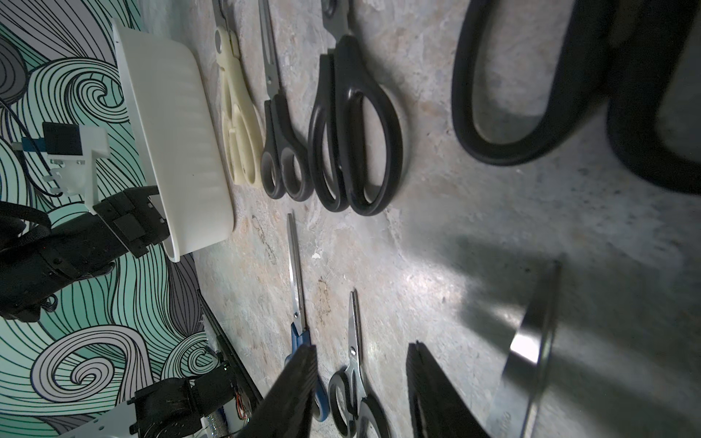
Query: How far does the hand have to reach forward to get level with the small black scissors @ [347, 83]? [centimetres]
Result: The small black scissors @ [347, 83] is 5.5 centimetres ahead.
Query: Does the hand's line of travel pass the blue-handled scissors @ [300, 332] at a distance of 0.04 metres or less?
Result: no
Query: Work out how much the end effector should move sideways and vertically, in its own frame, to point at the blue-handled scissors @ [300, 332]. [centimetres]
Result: Aligning the claw with the blue-handled scissors @ [300, 332] in the gripper's own frame takes 4.9 centimetres left and 8.9 centimetres down.
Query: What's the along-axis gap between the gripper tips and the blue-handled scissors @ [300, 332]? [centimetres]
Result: Around 8.4 centimetres forward.
